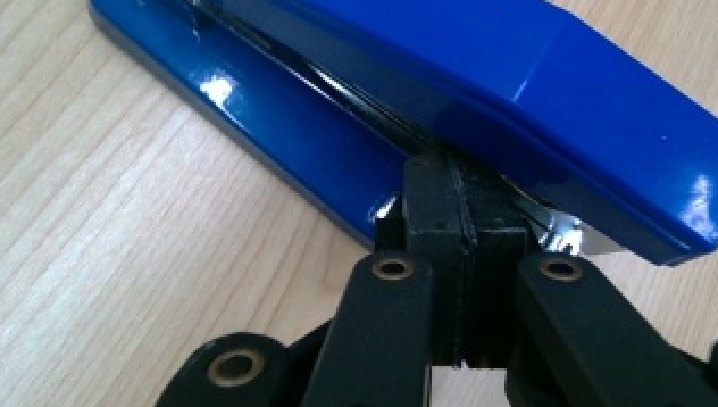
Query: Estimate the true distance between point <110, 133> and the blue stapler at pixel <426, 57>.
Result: I get 76mm.
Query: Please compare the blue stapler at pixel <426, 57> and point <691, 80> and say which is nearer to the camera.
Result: That's the blue stapler at pixel <426, 57>.
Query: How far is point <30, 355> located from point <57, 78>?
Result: About 61mm.
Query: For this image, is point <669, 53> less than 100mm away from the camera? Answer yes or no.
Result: no
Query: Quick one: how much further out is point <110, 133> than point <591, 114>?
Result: Around 38mm deeper.
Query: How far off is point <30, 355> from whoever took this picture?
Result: Roughly 109mm.
